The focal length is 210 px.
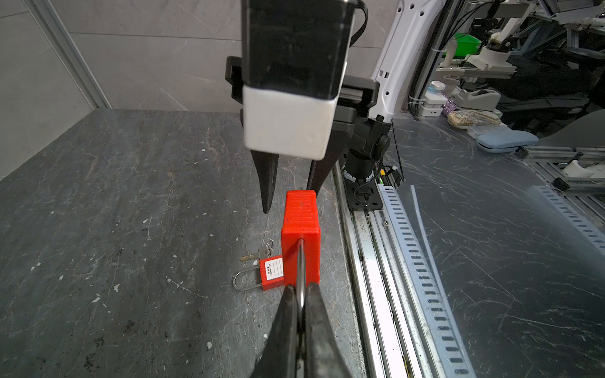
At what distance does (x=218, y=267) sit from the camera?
1.120 feet

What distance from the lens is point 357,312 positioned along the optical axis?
31.9 cm

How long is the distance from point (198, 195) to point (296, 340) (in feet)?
1.416

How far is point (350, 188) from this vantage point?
0.461 meters

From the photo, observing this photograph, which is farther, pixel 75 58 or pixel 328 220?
pixel 75 58

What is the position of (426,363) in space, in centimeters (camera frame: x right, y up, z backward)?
(15.8, -21.9, -26.9)

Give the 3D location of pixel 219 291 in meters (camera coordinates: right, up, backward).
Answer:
(-0.123, -0.158, -0.317)

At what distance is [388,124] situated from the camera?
1.234 feet

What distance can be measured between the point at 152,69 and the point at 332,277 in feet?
2.470

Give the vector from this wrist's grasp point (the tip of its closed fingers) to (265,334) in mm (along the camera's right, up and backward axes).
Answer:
(-48, -144, -189)

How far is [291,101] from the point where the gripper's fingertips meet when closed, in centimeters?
7.9

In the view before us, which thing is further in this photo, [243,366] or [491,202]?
[491,202]

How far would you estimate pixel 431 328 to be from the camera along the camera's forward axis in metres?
0.295

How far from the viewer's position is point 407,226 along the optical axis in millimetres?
408

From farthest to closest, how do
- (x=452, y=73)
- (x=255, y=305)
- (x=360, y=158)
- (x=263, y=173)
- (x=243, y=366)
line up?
(x=452, y=73), (x=360, y=158), (x=255, y=305), (x=243, y=366), (x=263, y=173)

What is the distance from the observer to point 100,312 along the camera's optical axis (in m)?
0.292

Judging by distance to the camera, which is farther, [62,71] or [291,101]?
[62,71]

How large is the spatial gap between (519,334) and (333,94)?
1.416 ft

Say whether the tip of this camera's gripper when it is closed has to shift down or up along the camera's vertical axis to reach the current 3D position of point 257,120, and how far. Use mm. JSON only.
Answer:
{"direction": "up", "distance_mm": 72}

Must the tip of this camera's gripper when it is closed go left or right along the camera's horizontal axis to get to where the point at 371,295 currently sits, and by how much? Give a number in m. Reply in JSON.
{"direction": "right", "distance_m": 0.108}

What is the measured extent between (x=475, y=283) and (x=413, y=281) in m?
0.100

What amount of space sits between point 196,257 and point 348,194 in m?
0.304

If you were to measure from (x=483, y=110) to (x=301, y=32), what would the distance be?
3.037 ft

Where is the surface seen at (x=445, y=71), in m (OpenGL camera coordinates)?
(0.524, 0.367, -0.773)

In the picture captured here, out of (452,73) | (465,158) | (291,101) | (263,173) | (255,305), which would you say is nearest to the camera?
(291,101)

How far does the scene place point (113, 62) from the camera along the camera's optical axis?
0.634 metres

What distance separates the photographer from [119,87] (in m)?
0.679
